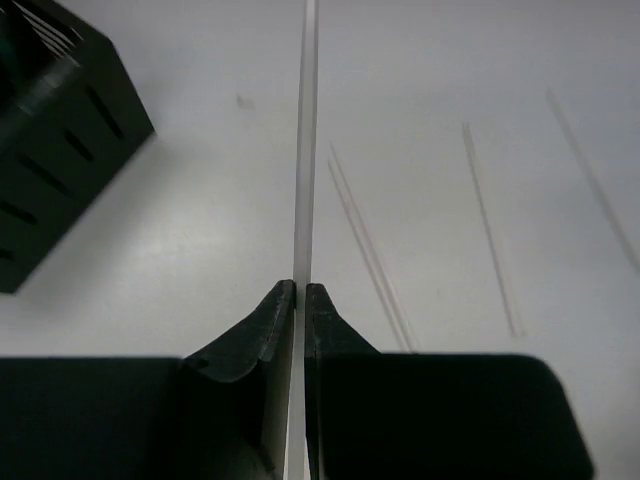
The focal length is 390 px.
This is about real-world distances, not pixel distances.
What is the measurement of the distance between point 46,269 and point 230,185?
0.167 m

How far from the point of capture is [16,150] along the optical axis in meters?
0.250

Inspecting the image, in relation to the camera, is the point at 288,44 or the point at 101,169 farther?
the point at 288,44

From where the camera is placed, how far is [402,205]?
379 millimetres

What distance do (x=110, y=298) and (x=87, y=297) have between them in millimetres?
18

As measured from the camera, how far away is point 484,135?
1.332 ft

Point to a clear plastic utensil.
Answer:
(305, 151)

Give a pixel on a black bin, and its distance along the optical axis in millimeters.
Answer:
[50, 151], 274 millimeters

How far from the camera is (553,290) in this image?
0.388 meters

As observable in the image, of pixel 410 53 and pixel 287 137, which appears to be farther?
pixel 410 53

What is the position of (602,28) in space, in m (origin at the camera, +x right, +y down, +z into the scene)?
(0.336, -0.255, 0.454)

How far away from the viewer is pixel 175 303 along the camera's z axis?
0.332m

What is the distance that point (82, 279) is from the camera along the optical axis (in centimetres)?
32.4

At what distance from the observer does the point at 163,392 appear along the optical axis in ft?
0.132

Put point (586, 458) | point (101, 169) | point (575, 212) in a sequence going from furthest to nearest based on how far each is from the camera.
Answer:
point (575, 212) → point (101, 169) → point (586, 458)

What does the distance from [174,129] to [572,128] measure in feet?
1.370

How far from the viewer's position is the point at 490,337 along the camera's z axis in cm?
37.0

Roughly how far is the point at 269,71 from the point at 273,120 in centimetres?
5.2

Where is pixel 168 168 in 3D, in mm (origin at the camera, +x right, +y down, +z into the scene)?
(-133, -70, 350)
